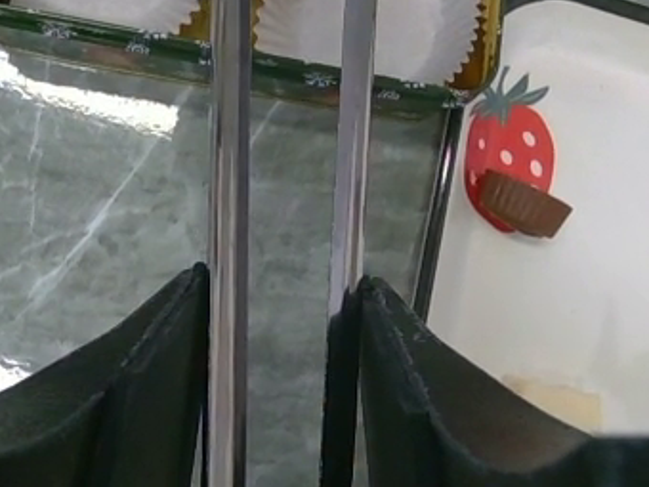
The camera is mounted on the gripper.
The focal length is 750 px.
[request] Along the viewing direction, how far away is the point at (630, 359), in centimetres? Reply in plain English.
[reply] The camera is separated from the point at (630, 359) by 31.3 cm.
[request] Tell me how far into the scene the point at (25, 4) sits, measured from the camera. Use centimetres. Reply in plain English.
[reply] The distance between the lens and the point at (25, 4) is 24.2 cm.
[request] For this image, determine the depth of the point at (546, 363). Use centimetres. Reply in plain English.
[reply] Looking through the camera, the point at (546, 363) is about 30.4 cm away.
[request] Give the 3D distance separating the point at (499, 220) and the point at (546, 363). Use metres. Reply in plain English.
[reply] In the real scene, the point at (499, 220) and the point at (546, 363) are separated by 0.062 m, point to point.
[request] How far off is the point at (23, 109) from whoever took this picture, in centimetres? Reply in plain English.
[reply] From the viewpoint of this photo, the point at (23, 109) is 25.9 cm away.
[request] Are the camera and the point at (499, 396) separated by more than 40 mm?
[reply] yep
